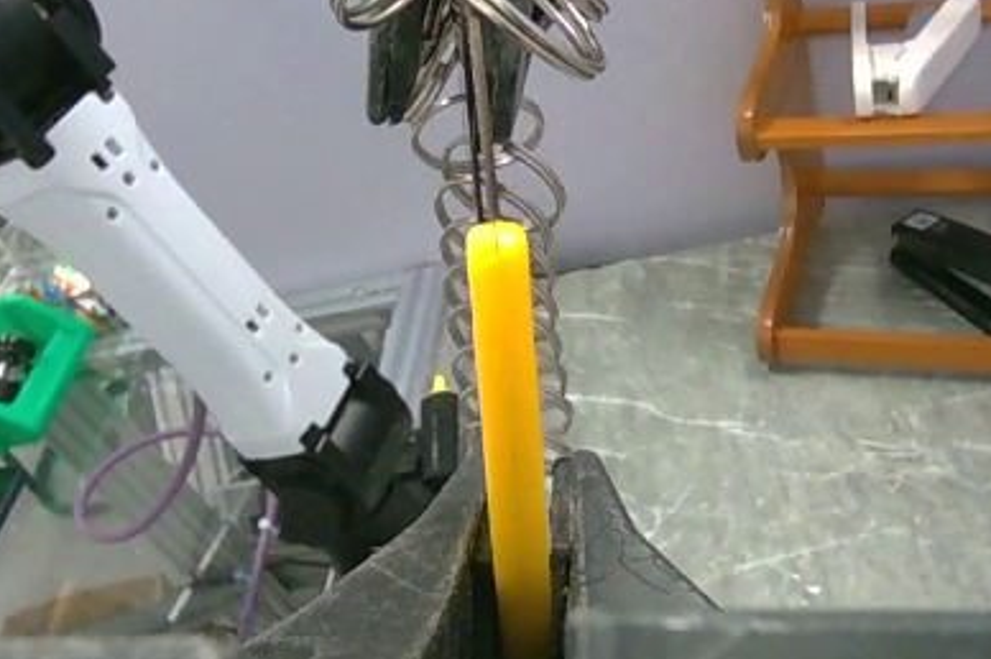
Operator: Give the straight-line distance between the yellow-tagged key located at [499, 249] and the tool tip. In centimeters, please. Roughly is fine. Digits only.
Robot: 6
